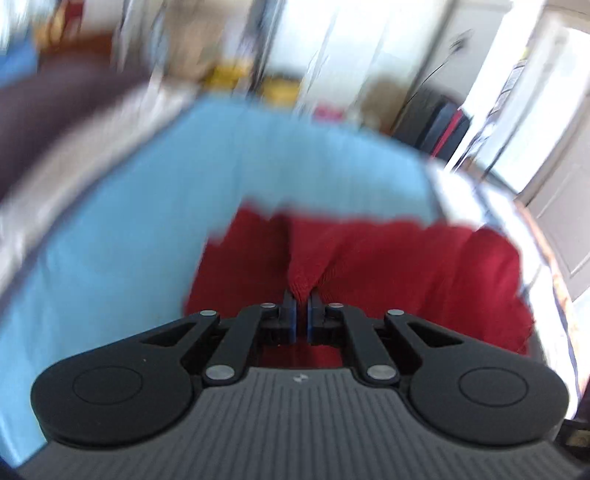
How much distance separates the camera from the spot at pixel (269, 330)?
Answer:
Roughly 94 mm from the viewpoint.
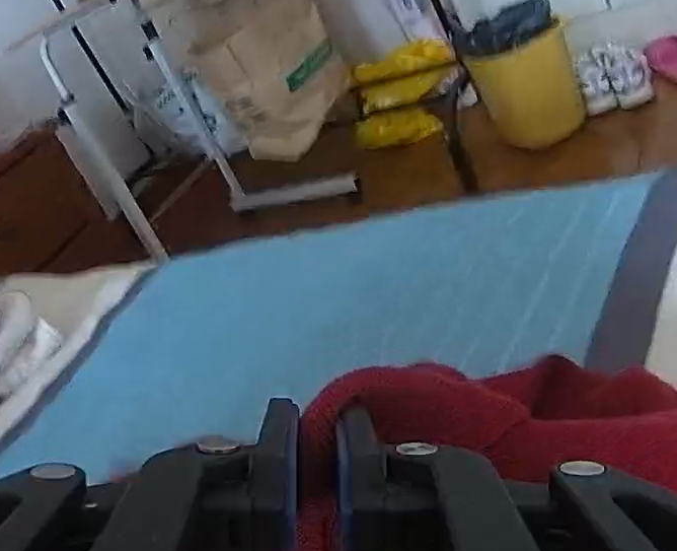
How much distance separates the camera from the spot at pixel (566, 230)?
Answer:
Roughly 474 mm from the viewpoint.
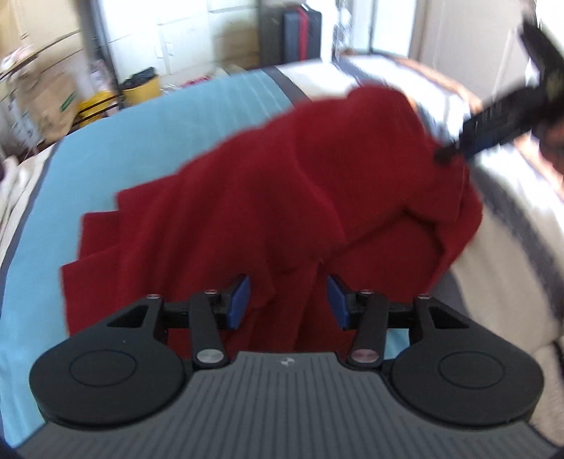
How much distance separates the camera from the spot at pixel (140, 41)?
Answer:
Roughly 1179 mm from the viewpoint.
